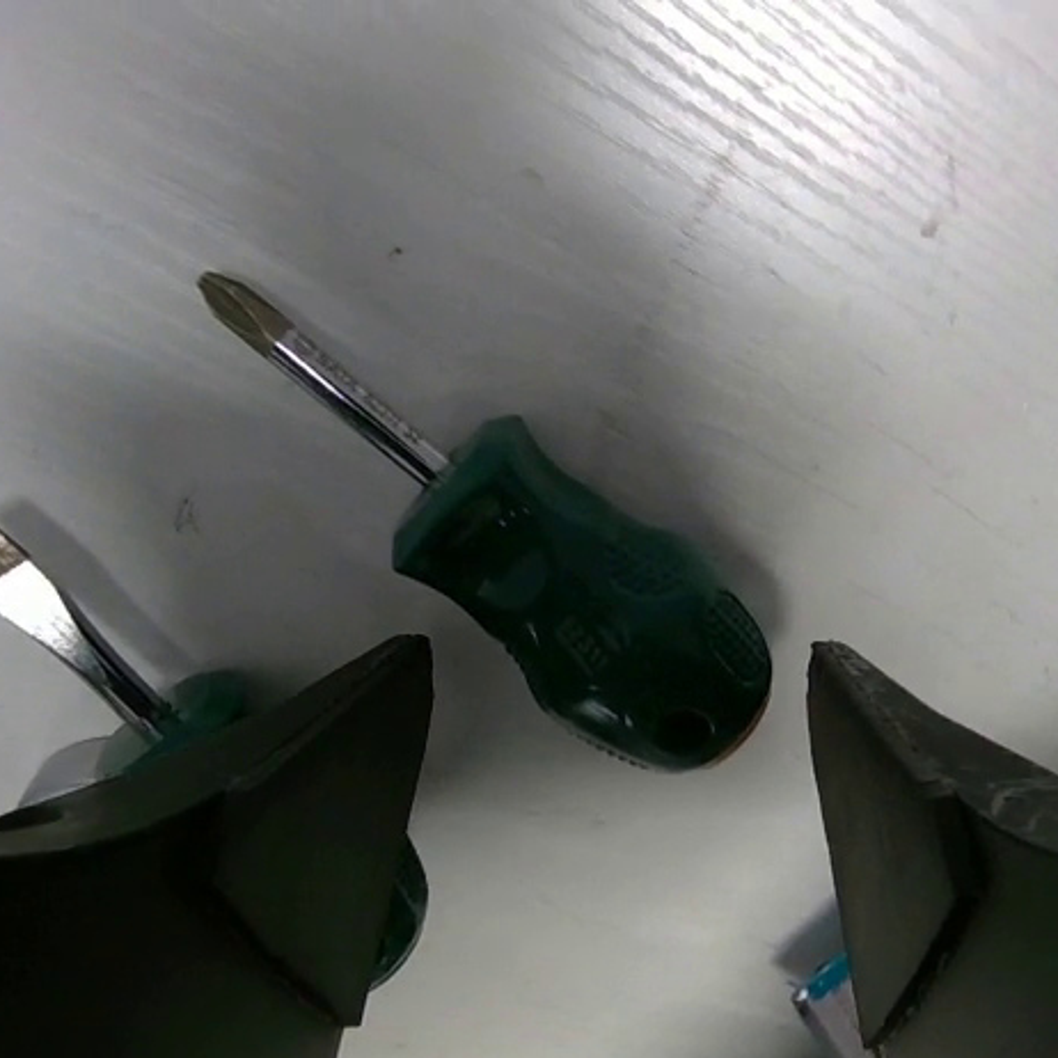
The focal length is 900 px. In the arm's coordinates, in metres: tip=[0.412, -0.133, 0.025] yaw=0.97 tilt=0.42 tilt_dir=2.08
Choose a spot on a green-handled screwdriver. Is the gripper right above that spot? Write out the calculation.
Green-handled screwdriver: pixel (630, 642)
Going straight down, the gripper lands at: (614, 659)
Gap right in the picture ≈ 0.000 m
Gap up in the picture ≈ 0.016 m
Picture right, in the arm's axes = (cos(yaw), sin(yaw)) = (cos(0.97), sin(0.97)) = (0.565, 0.825)
Picture up, in the arm's axes = (-sin(yaw), cos(yaw)) = (-0.825, 0.565)
Move = gap right × picture right + gap up × picture up = 0.000 × (0.565, 0.825) + 0.016 × (-0.825, 0.565) = (-0.013, 0.009) m
Goal = tip + move = (0.412, -0.133) + (-0.013, 0.009) = (0.399, -0.124) m
Distance to move = √((-0.013)² + 0.009²) = 0.016 m
Lined up (within 0.02 m)? 0.016 < 0.02, so yes
